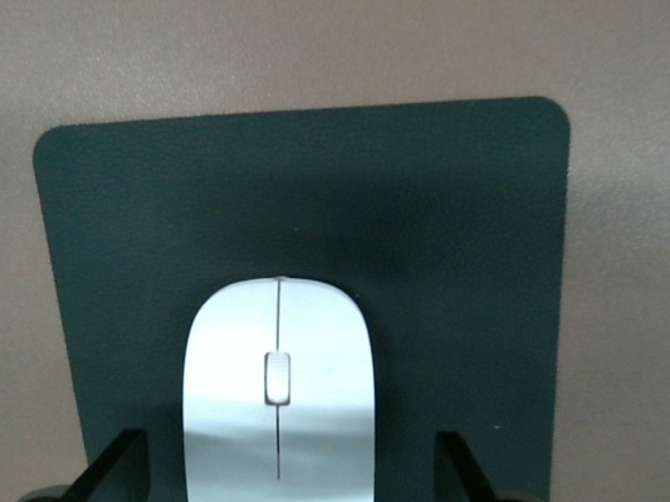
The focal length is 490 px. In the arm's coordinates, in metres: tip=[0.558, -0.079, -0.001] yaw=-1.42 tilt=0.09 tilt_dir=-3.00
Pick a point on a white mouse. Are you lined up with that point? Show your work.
White mouse: at (278, 420)
Going straight down, the gripper lands at: (291, 459)
Error right in the image ≈ -0.003 m
Error up in the image ≈ 0.021 m
Image right, in the arm's axes = (cos(yaw), sin(yaw)) = (cos(-1.42), sin(-1.42)) = (0.150, -0.989)
Image up, in the arm's axes = (-sin(yaw), cos(yaw)) = (0.989, 0.150)
Move = error right * image right + error up * image up = -0.003 * (0.150, -0.989) + 0.021 * (0.989, 0.150) = (0.020, 0.006) m
New position = tip + move = (0.558, -0.079) + (0.020, 0.006) = (0.578, -0.073) m
Length of the move = sqrt(0.020^2 + 0.006^2) = 0.021 m
Lined up (within 0.02 m)? 0.021 >= 0.02, so no
